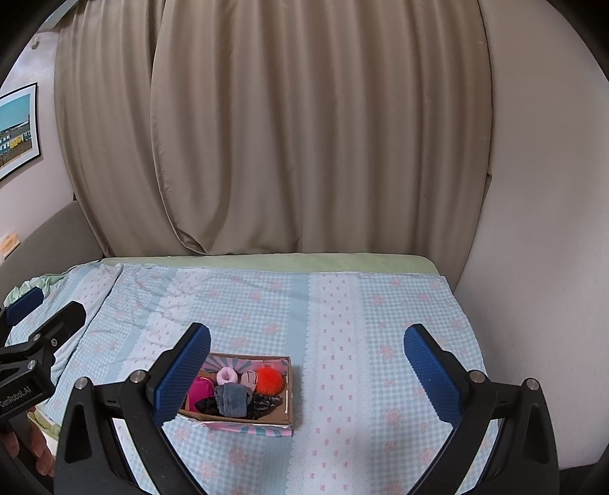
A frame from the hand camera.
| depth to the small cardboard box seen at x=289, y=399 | 43.9 centimeters |
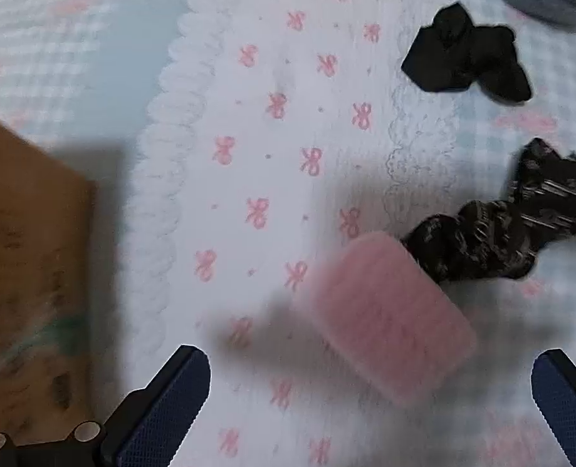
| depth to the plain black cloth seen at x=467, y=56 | 18.9 centimeters |
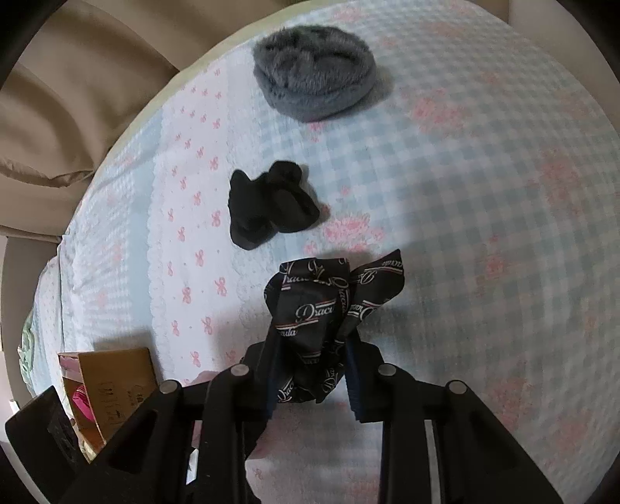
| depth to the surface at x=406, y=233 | 13.5 centimeters |
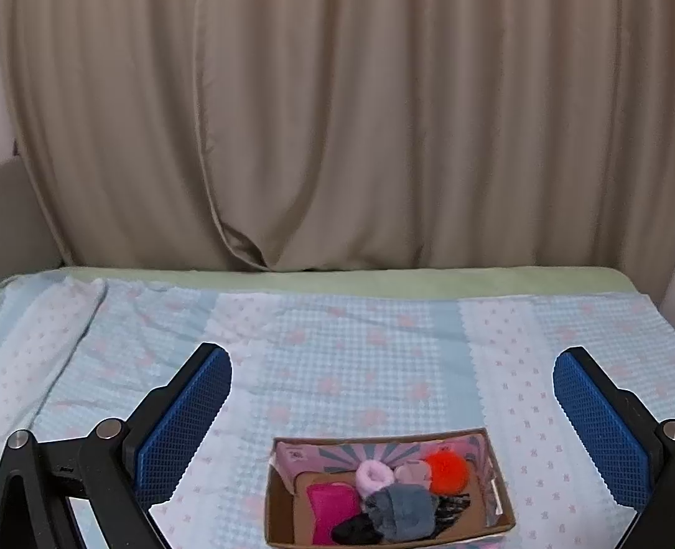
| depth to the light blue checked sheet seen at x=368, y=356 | 77.9 centimeters |
